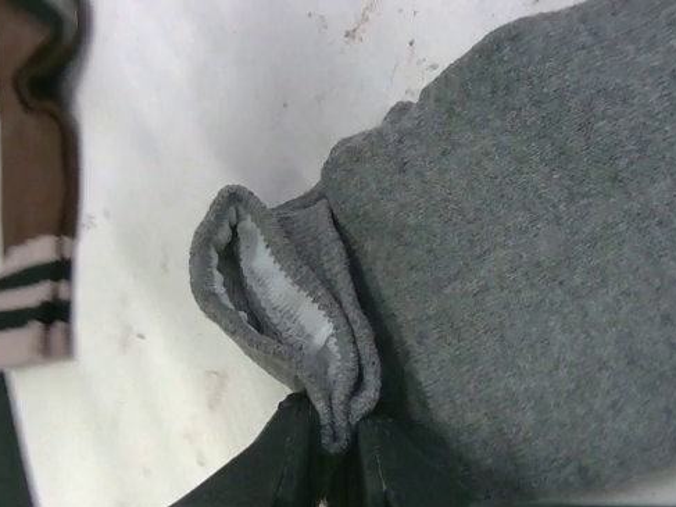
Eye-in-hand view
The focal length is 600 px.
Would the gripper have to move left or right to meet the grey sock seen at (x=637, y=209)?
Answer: right
